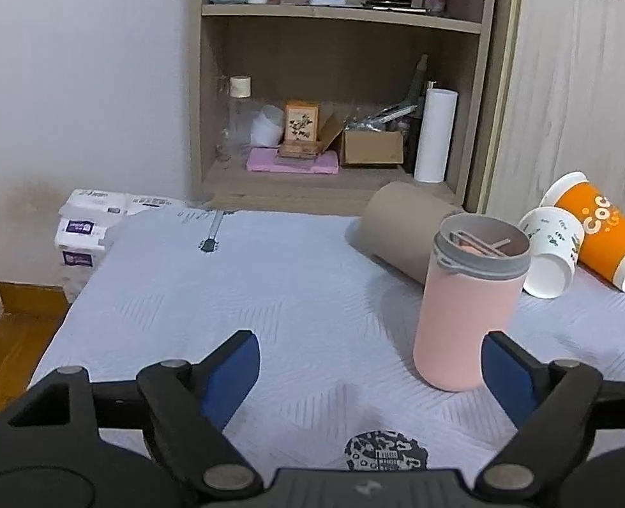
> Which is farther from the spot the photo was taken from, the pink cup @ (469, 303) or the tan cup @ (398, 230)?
tan cup
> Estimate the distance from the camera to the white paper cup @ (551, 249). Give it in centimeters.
40.1
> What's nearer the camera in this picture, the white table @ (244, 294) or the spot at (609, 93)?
white table @ (244, 294)
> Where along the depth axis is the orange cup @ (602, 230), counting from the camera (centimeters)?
43.8
